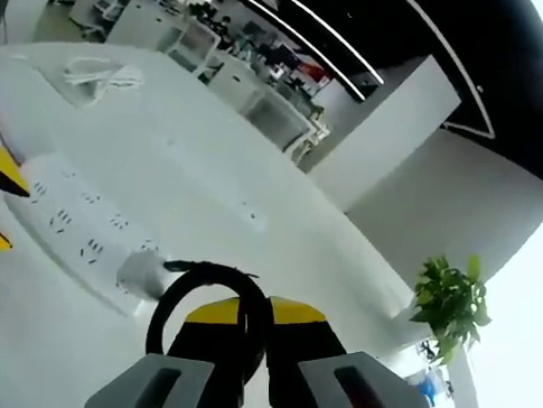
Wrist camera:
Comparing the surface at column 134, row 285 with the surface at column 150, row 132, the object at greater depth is the surface at column 150, row 132.
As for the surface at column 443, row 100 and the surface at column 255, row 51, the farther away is the surface at column 255, row 51.
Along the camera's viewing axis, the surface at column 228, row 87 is 211.3cm out.
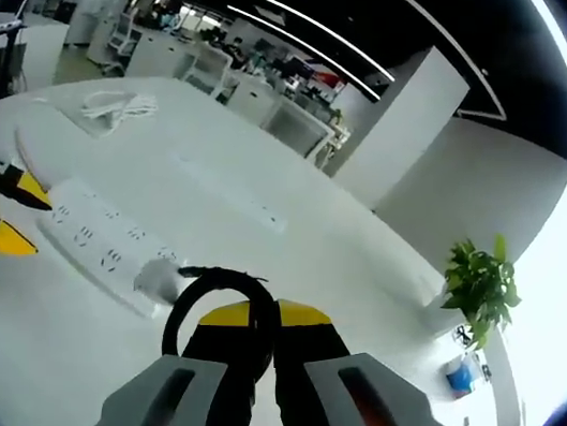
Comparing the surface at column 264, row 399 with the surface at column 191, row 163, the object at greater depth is the surface at column 191, row 163.
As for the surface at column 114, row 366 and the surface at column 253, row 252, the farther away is the surface at column 253, row 252.
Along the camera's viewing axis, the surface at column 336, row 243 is 59.4cm out.
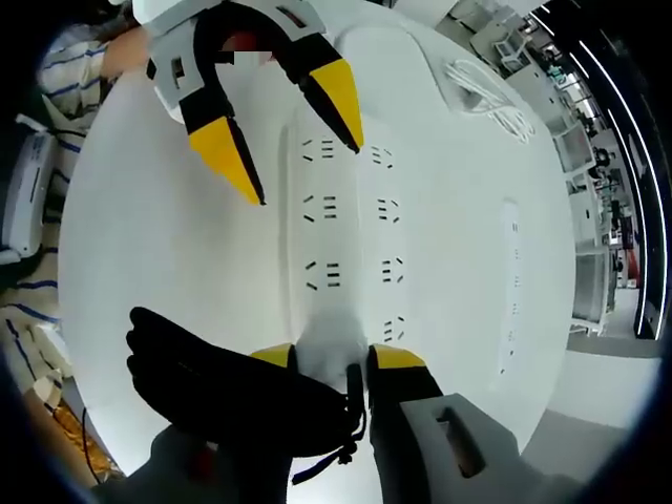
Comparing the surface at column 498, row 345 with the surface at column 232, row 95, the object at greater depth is the surface at column 498, row 345.
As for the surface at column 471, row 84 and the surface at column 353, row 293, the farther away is the surface at column 471, row 84.
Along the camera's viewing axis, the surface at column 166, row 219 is 14.0cm out.
